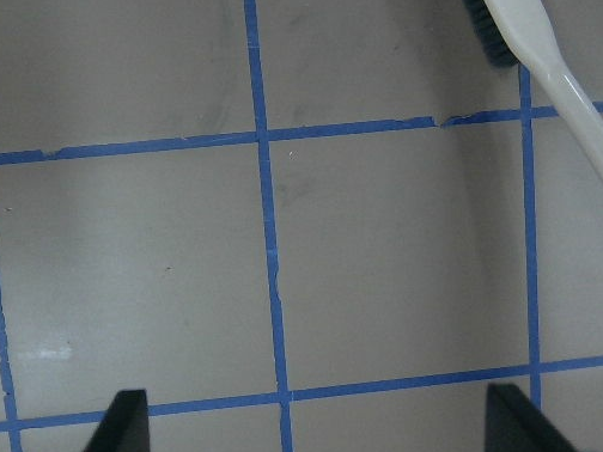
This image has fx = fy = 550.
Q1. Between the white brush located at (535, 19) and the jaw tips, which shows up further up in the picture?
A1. the white brush located at (535, 19)

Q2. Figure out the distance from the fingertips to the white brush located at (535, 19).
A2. ~39.3 centimeters

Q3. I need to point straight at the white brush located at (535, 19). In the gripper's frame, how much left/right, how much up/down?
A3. right: 19.5 centimeters, up: 17.4 centimeters

